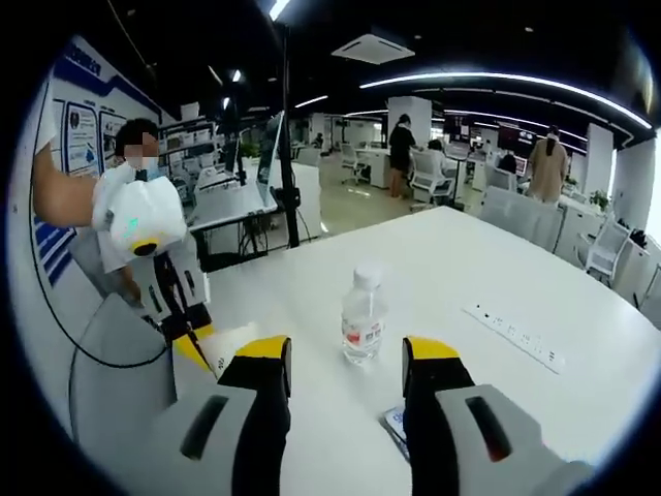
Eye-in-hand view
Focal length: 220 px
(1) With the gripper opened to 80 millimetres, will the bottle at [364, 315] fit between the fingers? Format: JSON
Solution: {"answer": true}
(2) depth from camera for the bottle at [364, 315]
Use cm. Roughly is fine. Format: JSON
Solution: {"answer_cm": 26}
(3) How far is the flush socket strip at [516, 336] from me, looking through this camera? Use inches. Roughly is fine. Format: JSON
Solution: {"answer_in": 12}
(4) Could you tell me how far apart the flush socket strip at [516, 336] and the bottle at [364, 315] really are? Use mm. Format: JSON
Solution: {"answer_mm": 361}
